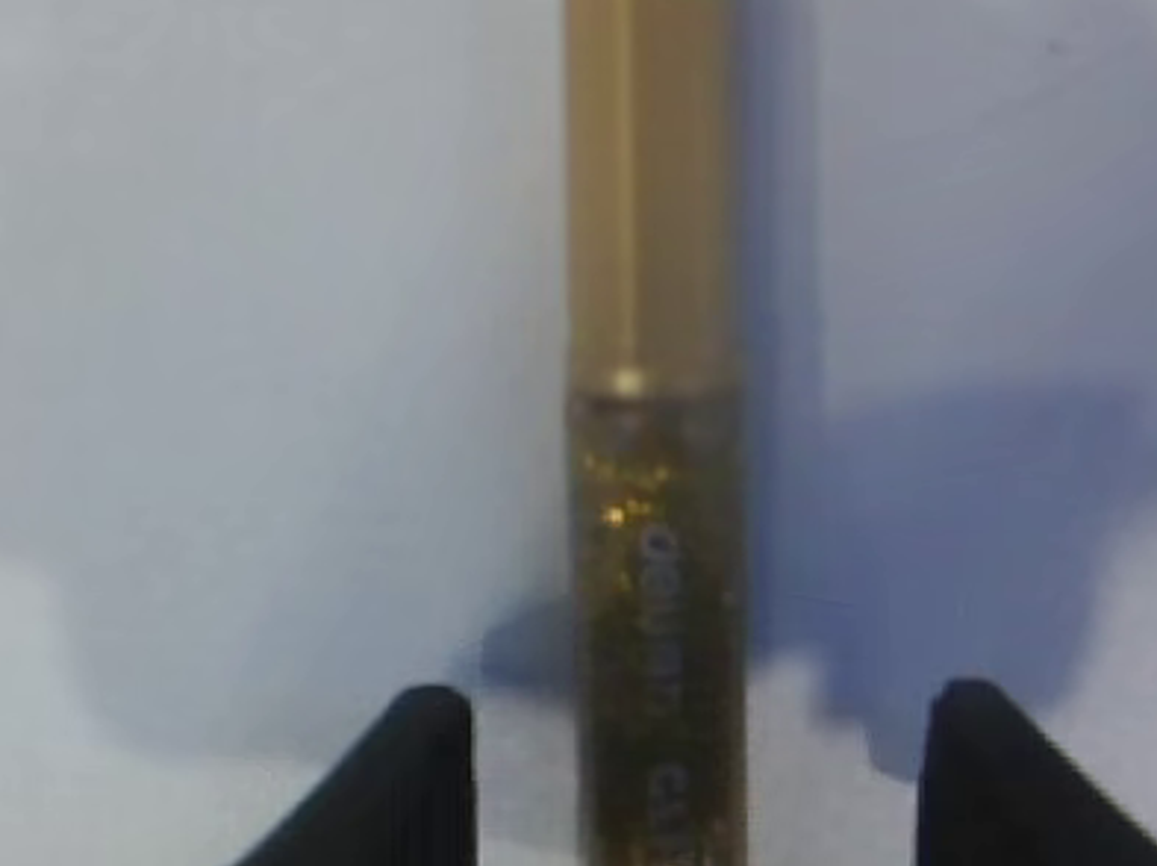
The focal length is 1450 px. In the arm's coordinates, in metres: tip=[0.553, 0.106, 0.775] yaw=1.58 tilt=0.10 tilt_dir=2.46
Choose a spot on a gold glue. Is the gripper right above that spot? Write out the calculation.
Gold glue: pixel (652, 628)
Spot straight below the gripper: (700, 782)
Offset right in the picture: about -0.004 m
Offset up in the picture: about 0.013 m
Picture right, in the arm's axes = (cos(yaw), sin(yaw)) = (cos(1.58), sin(1.58)) = (-0.009, 1.000)
Picture up, in the arm's axes = (-sin(yaw), cos(yaw)) = (-1.000, -0.009)
Move = offset right * picture right + offset up * picture up = -0.004 * (-0.009, 1.000) + 0.013 * (-1.000, -0.009) = (-0.013, -0.004) m
New position = tip + move = (0.553, 0.106) + (-0.013, -0.004) = (0.540, 0.102) m
Distance to move = sqrt((-0.013)^2 + (-0.004)^2) = 0.014 m
Lined up (within 0.02 m)? 0.014 < 0.02, so yes
